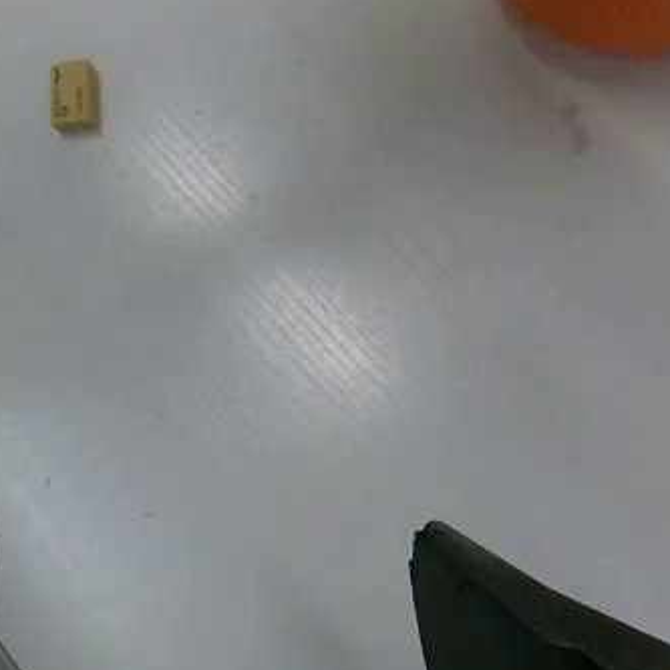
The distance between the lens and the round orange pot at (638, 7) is 304 mm.
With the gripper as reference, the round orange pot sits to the right.
